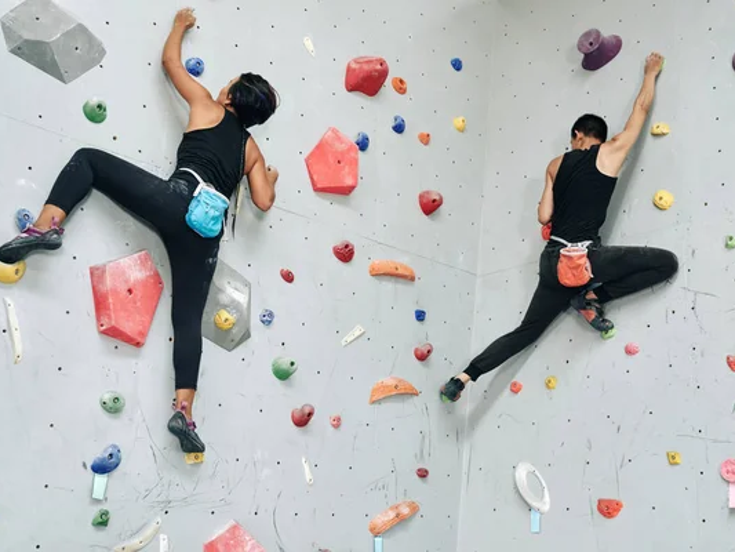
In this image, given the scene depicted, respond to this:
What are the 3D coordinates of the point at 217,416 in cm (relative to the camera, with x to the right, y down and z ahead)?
(-49, 45, 232)

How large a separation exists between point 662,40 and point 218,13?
1.75m

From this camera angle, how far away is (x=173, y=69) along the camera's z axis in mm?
2222

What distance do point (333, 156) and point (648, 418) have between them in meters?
1.53

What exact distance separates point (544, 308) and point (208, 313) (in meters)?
1.34

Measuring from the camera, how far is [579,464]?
2768 mm

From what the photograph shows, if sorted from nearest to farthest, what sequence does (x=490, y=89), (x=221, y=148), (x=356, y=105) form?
(x=221, y=148) < (x=356, y=105) < (x=490, y=89)

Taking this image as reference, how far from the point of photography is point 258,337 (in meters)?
2.46

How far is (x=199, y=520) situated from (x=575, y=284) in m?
1.58

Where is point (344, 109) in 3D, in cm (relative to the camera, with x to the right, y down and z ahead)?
(-9, -66, 283)

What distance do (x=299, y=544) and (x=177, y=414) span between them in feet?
2.47

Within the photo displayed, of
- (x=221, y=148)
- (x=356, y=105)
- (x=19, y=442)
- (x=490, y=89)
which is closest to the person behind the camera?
(x=19, y=442)

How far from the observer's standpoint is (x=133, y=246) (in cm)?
215

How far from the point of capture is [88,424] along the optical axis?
6.63 ft

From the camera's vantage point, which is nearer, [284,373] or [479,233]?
[284,373]

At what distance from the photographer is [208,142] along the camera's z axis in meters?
2.20

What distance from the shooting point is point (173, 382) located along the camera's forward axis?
2.21 m

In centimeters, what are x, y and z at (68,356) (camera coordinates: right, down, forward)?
(-83, 22, 200)

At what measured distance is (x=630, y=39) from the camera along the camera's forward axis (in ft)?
9.73

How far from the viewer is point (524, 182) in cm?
324

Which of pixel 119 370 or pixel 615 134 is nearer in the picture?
pixel 119 370

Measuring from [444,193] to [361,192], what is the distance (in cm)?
51

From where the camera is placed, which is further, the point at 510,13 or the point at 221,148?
the point at 510,13
